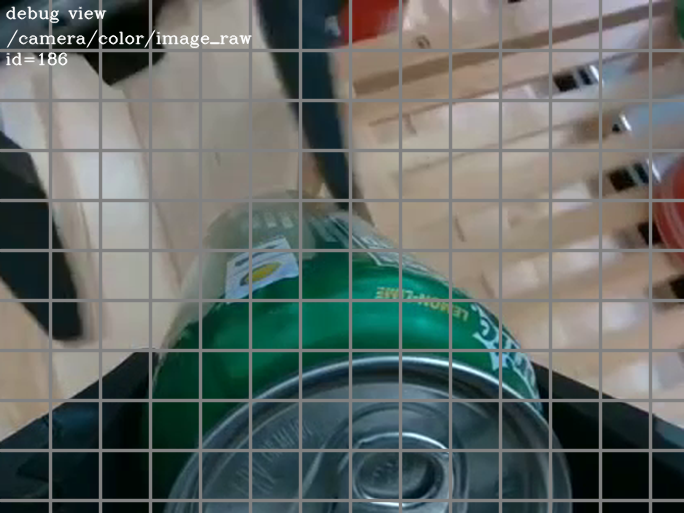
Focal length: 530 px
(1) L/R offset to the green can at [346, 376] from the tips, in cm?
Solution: left 0.4 centimeters
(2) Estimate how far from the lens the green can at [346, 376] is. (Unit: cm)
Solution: 6.3 centimeters
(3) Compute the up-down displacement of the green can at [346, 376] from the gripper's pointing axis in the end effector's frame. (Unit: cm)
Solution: up 2.4 centimeters
